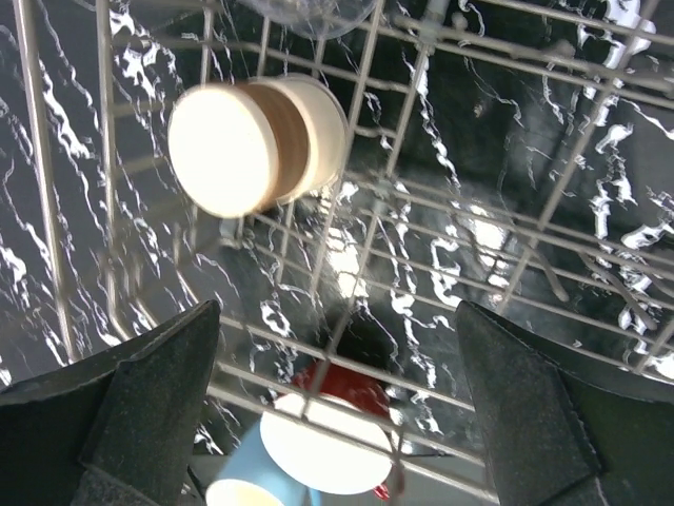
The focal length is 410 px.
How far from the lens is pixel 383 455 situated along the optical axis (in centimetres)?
22.5

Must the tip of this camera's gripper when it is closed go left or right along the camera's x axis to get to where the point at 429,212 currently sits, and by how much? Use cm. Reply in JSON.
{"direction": "right", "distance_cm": 7.1}

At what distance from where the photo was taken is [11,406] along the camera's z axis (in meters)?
0.058

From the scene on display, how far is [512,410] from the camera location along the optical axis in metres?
0.101

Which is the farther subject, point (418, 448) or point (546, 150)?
point (418, 448)

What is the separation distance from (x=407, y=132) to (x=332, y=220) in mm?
93

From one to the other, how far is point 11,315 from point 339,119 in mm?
502

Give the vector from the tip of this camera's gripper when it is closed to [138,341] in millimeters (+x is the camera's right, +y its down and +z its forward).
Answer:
(-50, 2, -44)

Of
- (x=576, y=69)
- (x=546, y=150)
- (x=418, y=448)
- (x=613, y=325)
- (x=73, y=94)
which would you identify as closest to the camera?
(x=576, y=69)

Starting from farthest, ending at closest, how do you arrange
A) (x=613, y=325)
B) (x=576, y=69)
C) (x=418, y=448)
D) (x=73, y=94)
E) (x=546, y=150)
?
(x=418, y=448) > (x=73, y=94) > (x=613, y=325) > (x=546, y=150) > (x=576, y=69)

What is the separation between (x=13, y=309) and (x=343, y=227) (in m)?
0.439

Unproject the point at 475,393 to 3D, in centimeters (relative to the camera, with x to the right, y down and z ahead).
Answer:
(4.2, 4.3, 12.8)

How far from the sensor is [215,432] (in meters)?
0.496

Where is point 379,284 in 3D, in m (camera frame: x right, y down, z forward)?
(0.033, 0.023, 0.360)

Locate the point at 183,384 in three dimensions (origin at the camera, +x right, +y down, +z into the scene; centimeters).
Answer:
(-4.5, 3.6, 11.6)

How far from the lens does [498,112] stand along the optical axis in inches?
11.18

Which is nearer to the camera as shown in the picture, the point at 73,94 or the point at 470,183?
the point at 470,183

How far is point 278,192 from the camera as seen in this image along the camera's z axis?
21.8cm

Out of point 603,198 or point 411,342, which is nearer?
point 603,198

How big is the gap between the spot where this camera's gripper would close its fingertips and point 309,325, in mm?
253

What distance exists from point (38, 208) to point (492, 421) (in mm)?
480

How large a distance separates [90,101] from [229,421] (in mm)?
362

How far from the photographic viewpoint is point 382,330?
0.379 meters

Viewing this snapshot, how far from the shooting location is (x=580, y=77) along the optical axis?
264 millimetres

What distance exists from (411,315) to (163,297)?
255mm

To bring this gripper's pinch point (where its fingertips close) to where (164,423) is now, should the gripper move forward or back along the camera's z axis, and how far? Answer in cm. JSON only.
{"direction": "back", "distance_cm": 4.5}

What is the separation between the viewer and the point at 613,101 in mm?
265
